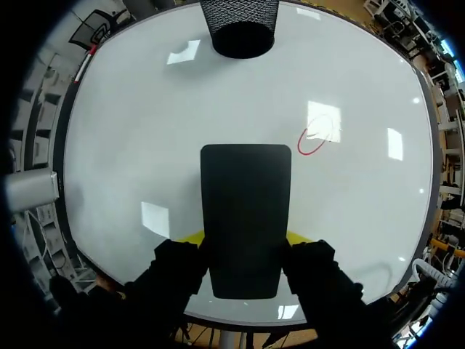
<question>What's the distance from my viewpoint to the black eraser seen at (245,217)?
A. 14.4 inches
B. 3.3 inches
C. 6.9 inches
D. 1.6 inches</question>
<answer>B</answer>
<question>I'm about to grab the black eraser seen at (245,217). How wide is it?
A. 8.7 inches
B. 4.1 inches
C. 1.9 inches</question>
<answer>C</answer>
